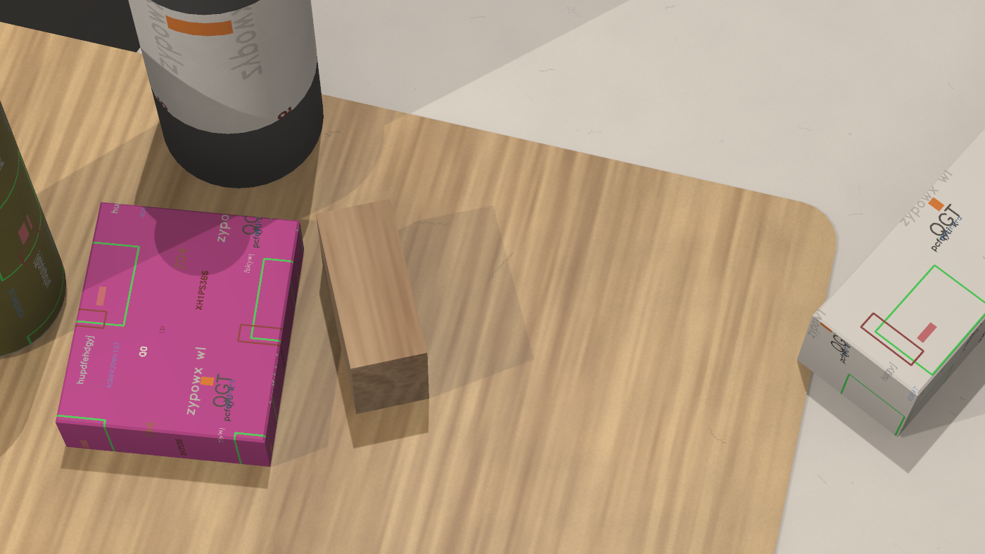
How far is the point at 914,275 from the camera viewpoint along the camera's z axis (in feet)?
2.35

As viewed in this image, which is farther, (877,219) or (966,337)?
(877,219)

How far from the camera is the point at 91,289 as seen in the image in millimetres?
728

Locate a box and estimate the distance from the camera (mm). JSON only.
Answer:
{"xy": [182, 335], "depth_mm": 720}

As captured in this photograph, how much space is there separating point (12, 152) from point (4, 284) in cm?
5.6

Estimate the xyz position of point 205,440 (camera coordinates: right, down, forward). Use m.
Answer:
(-0.096, 0.055, 0.708)

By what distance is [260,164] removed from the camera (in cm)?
76.0

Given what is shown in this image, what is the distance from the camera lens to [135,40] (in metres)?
1.62

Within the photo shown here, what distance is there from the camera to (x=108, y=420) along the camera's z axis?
0.71 metres

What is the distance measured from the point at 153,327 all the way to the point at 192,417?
0.04 meters

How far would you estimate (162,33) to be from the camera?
0.69 metres

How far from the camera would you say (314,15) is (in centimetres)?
80.7

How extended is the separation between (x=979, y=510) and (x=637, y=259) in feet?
0.49

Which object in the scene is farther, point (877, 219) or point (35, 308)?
point (877, 219)

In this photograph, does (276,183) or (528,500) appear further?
(276,183)

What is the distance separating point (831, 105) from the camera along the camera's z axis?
79.2cm

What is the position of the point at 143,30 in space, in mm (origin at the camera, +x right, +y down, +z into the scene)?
(-115, -81, 697)

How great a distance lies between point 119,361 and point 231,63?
0.11 m
